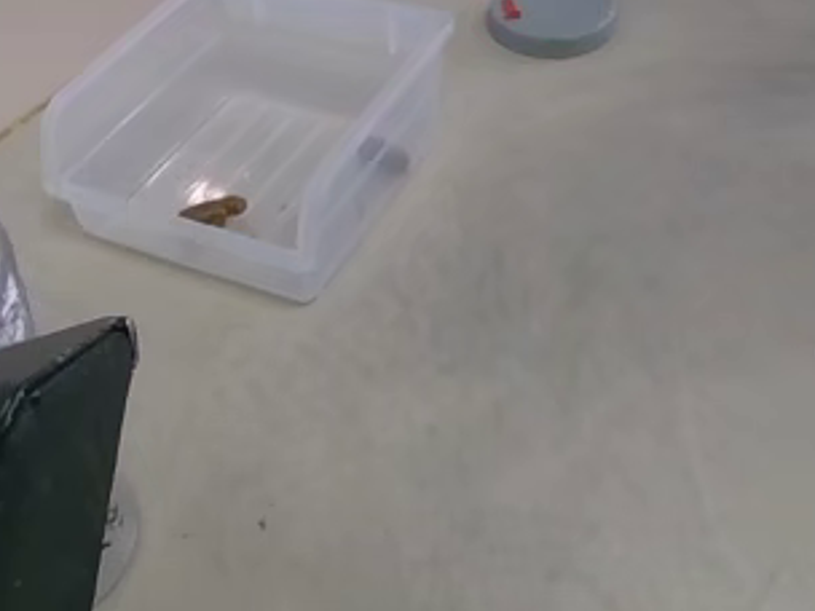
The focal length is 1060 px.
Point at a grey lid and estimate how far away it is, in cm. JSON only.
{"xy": [553, 14], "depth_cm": 40.0}
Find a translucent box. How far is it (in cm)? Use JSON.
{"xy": [280, 95], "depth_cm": 37.7}
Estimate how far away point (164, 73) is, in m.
0.378
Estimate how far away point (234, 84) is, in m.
0.385
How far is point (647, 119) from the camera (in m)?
0.361
